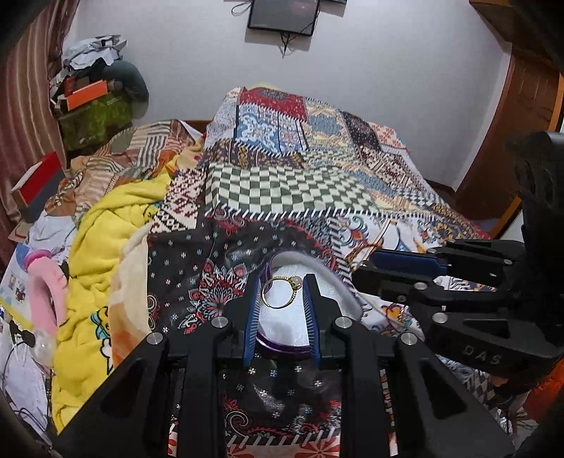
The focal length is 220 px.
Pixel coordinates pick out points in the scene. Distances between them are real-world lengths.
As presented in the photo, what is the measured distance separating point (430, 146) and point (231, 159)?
76.33 inches

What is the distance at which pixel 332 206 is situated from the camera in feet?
0.972

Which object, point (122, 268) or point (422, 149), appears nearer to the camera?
point (122, 268)

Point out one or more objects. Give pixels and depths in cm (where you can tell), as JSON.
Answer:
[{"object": "pale stone", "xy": [294, 280], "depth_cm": 20.5}, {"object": "crumpled yellow blanket", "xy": [105, 240], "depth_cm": 26.5}, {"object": "heart-shaped purple box", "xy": [319, 269]}]

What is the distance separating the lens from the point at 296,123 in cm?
65.7

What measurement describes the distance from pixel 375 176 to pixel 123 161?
0.881 meters

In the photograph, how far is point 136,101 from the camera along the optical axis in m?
1.137

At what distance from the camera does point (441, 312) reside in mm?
73

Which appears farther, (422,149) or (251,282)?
(422,149)

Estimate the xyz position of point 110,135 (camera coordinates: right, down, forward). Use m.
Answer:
(-0.903, -0.480, 0.784)

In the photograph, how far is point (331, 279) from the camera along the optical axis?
0.676ft

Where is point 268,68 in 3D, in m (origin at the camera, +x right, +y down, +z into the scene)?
(-0.099, -1.050, 1.150)

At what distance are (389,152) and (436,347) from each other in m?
0.818

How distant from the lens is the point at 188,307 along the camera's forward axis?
18.9cm

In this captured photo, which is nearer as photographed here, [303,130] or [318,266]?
[318,266]

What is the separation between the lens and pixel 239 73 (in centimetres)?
116.0

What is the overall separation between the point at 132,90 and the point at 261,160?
133.8 cm

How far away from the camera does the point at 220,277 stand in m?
0.208
